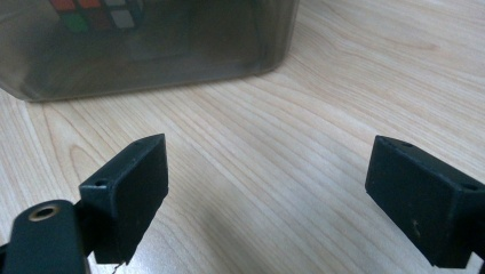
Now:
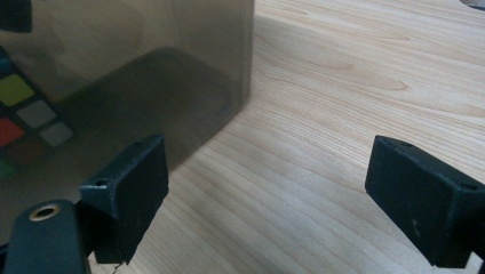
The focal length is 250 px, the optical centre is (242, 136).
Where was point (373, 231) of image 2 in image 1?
hidden
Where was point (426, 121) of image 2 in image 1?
out of view
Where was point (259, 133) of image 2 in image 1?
[330, 108]
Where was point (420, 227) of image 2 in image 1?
on the gripper
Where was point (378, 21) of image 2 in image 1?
out of view
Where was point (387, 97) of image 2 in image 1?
[480, 85]
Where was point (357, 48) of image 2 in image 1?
[442, 28]
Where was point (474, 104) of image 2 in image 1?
out of view
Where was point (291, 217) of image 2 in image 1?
[369, 201]
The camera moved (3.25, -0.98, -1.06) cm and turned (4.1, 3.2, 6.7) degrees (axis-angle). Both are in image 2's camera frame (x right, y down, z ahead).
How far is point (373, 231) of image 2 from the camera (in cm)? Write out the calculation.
Same point in image 1: hidden, so can't triangulate
Estimated depth: about 12.3 cm
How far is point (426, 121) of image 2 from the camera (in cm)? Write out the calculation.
Same point in image 1: out of view, so can't triangulate
Estimated depth: about 16.0 cm
